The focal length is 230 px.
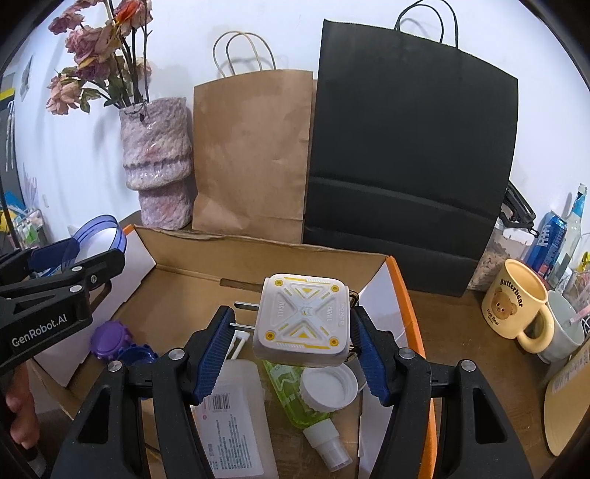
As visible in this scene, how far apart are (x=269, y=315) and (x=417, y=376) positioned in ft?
0.216

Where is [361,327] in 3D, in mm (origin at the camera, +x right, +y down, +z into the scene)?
(31, 35, 95)

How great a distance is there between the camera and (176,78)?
0.980ft

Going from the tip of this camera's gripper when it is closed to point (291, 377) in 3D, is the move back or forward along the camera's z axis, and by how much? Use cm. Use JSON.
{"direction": "forward", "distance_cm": 1.9}

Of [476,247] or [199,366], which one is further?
[476,247]

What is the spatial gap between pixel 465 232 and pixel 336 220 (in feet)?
0.560

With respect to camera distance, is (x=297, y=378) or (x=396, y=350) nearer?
(x=396, y=350)

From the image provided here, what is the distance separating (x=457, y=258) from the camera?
241 mm

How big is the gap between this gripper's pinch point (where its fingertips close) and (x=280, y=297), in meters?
0.031

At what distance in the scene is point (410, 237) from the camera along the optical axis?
0.250 metres

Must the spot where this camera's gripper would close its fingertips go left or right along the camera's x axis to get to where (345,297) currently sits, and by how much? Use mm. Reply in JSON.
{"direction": "right", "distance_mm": 24}

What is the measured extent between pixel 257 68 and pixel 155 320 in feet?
1.281

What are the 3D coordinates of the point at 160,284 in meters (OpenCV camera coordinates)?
(-0.173, 0.045, 0.259)

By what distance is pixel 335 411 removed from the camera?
14.9cm

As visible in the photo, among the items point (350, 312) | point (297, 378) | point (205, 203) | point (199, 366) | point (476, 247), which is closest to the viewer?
point (199, 366)

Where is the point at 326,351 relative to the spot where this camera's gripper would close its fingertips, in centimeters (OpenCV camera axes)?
(1.3, 0.6, -4.2)

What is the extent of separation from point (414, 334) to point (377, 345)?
82 millimetres

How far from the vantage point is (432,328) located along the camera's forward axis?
8.78 inches

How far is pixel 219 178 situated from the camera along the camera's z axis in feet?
1.082

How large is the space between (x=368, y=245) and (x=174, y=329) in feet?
0.808

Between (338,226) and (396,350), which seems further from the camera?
(338,226)

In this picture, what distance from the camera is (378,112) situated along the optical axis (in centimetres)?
19.2

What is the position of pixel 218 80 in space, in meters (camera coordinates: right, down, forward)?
(-0.113, -0.259, 0.261)

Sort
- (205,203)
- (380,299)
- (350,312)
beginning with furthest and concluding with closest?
(205,203) → (380,299) → (350,312)

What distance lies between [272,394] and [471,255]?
28.9cm

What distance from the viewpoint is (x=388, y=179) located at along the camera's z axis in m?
0.226

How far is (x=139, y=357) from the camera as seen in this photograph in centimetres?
15.9
